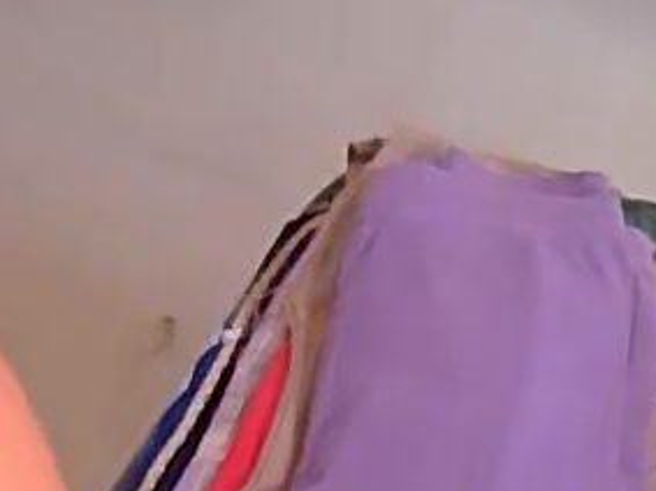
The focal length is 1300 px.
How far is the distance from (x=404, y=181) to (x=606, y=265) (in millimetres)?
147

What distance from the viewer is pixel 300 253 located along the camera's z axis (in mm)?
940

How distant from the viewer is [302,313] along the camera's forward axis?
2.975 ft

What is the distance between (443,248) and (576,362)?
0.115 metres

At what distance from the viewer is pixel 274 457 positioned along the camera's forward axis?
0.823 meters

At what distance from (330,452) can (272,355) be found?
3.89 inches

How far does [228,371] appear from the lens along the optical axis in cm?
88.9

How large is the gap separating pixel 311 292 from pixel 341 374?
94 millimetres

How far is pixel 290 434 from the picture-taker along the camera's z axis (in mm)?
829

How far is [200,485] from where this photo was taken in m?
0.827

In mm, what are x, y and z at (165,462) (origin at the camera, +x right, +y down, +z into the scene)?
(-108, 144, 856)

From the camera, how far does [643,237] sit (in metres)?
0.930

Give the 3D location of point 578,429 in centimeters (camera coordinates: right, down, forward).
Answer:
(15.6, 11.5, 80.7)

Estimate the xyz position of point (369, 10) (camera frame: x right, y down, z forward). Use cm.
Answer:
(6.5, -36.4, 207.0)

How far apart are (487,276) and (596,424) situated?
0.120 m

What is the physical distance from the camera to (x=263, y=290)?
936 millimetres

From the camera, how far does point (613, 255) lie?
875 mm
